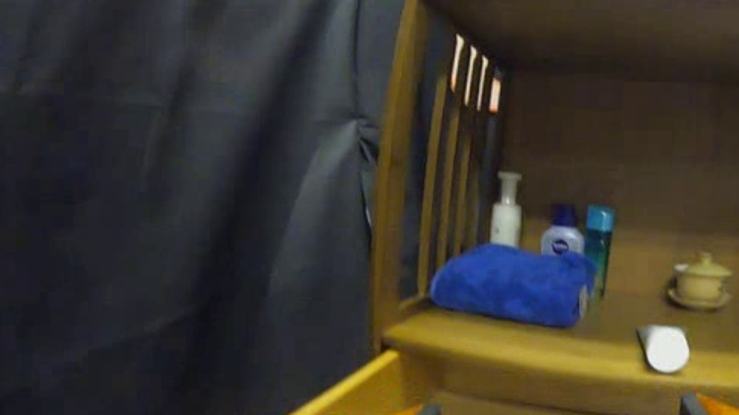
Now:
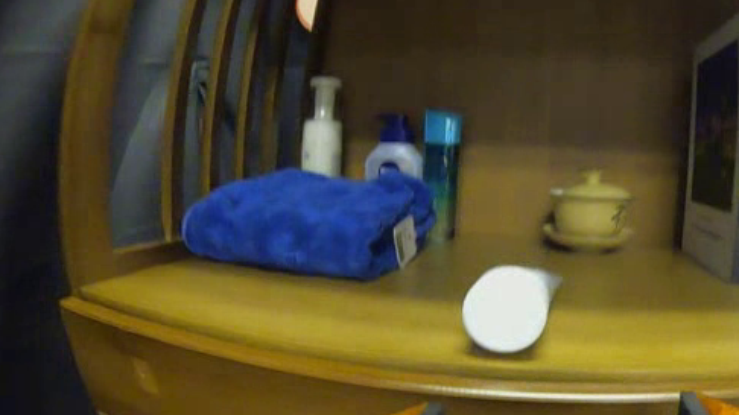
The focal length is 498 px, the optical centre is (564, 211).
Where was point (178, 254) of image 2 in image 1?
[427, 305]
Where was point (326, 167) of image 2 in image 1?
[510, 240]
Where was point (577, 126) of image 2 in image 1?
[695, 216]
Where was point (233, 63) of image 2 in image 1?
[457, 165]
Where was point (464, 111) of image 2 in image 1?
[612, 201]
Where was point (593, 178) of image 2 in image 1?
[706, 260]
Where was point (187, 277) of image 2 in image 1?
[441, 321]
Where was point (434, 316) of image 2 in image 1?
[618, 352]
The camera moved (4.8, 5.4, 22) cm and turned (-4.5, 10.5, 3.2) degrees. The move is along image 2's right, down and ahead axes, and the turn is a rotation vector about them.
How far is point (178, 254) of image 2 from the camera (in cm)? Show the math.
Same point in image 1: (427, 305)
Lens distortion: too large to triangulate
Depth ≈ 31.2 cm
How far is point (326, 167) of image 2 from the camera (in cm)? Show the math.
Same point in image 1: (510, 240)
Lens distortion: too large to triangulate
Depth ≈ 52.2 cm
